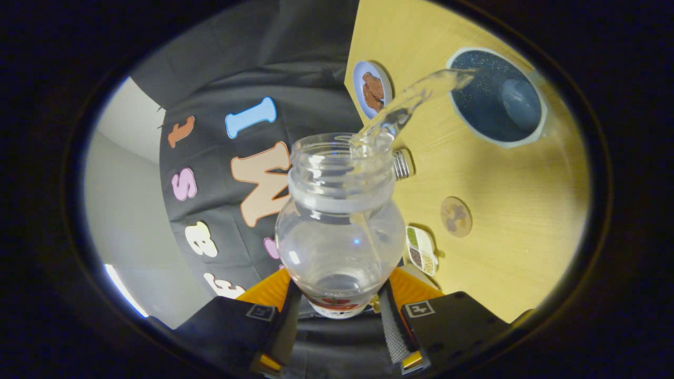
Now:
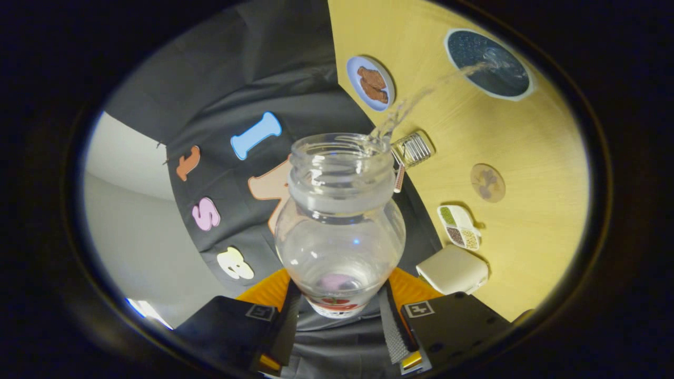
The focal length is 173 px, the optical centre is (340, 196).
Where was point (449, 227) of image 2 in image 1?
[412, 248]
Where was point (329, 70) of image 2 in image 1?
[339, 68]
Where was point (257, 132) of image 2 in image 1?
[253, 115]
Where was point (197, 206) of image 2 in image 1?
[177, 175]
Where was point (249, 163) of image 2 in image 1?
[237, 143]
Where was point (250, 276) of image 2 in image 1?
[214, 254]
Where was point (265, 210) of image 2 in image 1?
[240, 191]
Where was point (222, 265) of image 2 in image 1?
[189, 238]
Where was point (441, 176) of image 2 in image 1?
[414, 197]
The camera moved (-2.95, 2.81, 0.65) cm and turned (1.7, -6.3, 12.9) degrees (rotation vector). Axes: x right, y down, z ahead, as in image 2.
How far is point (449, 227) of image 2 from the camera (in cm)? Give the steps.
Match in image 1: (412, 248)
Lens distortion: too large to triangulate
Depth by eye ≈ 44.2 cm
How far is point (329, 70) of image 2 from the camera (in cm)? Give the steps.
Match in image 1: (339, 68)
Lens distortion: too large to triangulate
Depth by eye ≈ 64.6 cm
